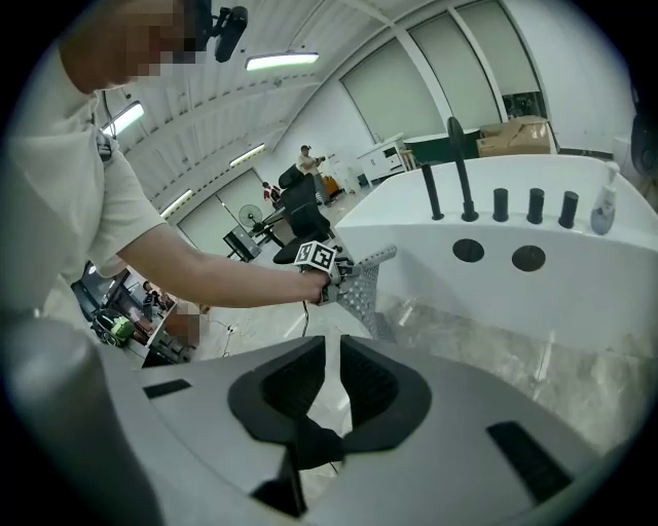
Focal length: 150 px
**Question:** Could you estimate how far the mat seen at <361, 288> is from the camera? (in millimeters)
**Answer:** ~503 millimeters

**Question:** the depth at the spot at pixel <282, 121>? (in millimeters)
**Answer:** ~3627 millimeters

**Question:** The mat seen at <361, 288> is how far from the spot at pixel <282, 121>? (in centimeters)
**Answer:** ~561.1 centimeters

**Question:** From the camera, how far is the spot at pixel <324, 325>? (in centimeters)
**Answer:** ~114.2 centimeters

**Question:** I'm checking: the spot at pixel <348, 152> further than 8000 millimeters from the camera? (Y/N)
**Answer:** N

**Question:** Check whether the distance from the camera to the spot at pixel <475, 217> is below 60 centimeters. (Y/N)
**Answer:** Y

